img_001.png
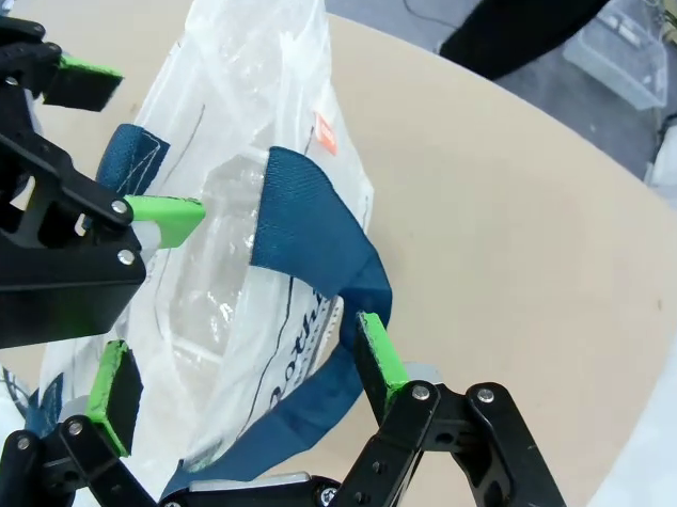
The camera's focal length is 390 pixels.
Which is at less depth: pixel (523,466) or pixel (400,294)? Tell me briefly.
Pixel (523,466), it seems.
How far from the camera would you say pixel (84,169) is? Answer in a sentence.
That's 17.6 inches.
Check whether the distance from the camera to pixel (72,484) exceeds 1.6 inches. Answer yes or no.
Yes
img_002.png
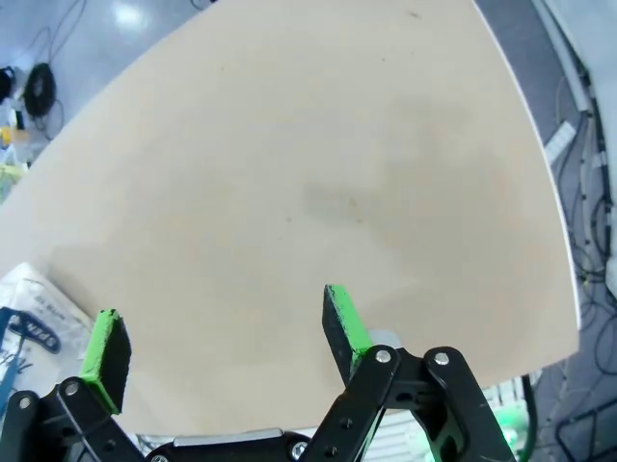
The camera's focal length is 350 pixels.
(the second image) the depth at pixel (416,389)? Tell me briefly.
3.6 inches or so.
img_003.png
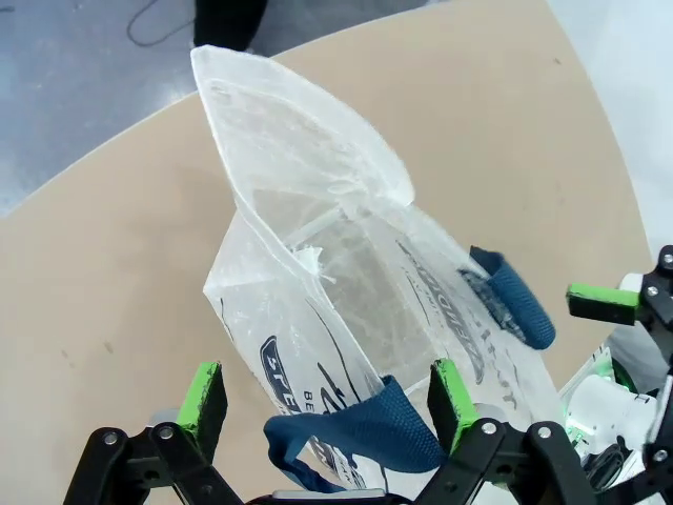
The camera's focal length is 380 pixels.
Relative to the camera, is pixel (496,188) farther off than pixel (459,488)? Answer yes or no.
Yes
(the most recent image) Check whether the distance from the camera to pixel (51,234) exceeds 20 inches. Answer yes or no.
No
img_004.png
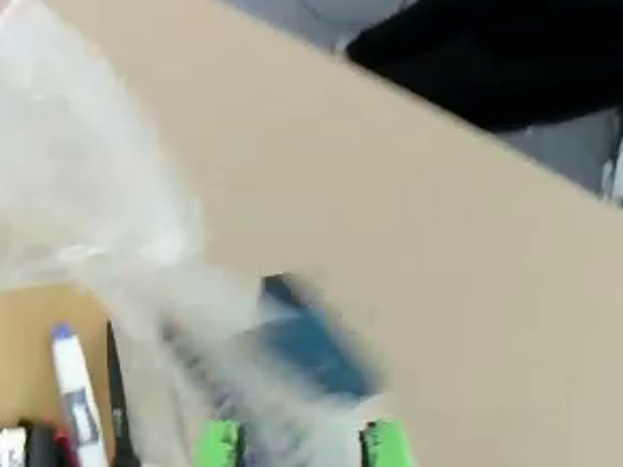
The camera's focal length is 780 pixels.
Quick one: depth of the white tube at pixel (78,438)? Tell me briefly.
Estimated at 17.9 inches.
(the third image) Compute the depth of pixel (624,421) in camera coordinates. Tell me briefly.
Somewhere near 21.3 inches.
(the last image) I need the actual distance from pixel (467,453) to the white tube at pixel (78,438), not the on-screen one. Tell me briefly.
Somewhere around 13.8 inches.
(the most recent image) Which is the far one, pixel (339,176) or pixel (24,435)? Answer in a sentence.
That's pixel (339,176).
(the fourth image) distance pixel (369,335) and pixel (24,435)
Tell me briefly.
11.1 inches
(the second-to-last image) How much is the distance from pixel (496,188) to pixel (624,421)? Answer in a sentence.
I'd say 21.6 inches.
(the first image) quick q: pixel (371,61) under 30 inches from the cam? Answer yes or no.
Yes
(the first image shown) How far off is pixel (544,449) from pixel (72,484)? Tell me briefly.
Straight line: 19.1 inches.
